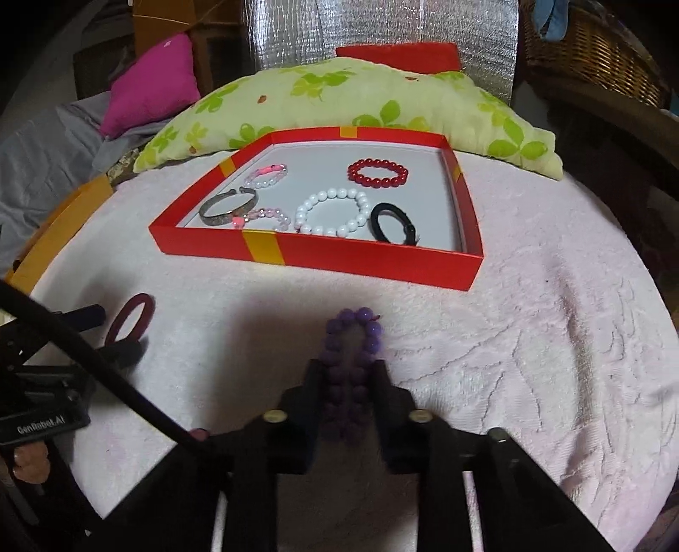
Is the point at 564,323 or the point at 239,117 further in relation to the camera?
the point at 239,117

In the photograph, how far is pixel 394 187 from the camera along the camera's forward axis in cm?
23.6

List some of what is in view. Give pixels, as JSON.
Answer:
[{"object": "purple bead bracelet", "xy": [354, 339]}]

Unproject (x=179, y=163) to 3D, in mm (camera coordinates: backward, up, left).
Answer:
(-406, 278, 340)

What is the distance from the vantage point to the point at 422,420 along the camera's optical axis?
7.5cm

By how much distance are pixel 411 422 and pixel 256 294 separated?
12.7 cm

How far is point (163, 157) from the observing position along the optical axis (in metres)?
0.399

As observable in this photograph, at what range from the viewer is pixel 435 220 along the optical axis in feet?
0.663

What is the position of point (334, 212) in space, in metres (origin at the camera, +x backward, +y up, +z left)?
(-0.210, 0.072, 0.009)

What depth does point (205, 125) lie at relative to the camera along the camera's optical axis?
0.364m

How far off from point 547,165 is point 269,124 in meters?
0.476

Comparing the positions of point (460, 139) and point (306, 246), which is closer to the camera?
point (306, 246)

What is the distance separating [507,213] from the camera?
0.745ft

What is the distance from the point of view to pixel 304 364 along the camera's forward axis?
0.433 ft

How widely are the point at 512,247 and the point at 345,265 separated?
15.2 centimetres

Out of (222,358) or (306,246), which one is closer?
(222,358)

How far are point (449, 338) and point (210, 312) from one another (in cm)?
14.9

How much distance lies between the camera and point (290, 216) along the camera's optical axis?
0.211 meters
